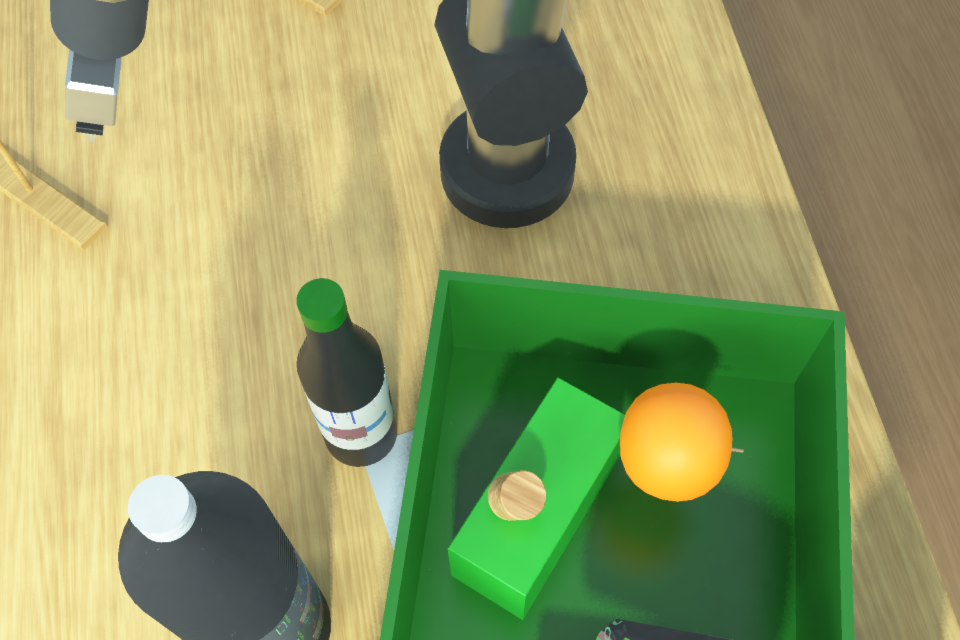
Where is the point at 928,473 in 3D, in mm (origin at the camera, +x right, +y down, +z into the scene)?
(705, 241, 1701)

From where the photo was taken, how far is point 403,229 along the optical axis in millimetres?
970

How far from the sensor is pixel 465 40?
0.824 metres

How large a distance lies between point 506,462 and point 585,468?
5.7cm

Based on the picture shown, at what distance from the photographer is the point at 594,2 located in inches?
42.84

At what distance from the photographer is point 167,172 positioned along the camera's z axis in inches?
39.40

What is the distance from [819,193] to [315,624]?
145.9 centimetres

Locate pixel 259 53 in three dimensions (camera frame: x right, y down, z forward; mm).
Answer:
(-217, -262, 1063)

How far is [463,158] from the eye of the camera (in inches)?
37.86

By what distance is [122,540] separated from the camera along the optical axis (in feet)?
1.966

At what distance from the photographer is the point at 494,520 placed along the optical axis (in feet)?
2.503

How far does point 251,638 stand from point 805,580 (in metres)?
0.402

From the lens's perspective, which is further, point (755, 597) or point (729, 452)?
point (755, 597)

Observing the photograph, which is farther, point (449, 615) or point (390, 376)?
point (390, 376)

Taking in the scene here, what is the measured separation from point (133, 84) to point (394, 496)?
0.493 m

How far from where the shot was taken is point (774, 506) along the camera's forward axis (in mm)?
848

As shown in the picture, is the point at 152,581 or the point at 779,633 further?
the point at 779,633

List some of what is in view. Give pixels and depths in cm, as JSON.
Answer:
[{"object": "cylinder", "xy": [517, 495], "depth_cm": 73.6}]
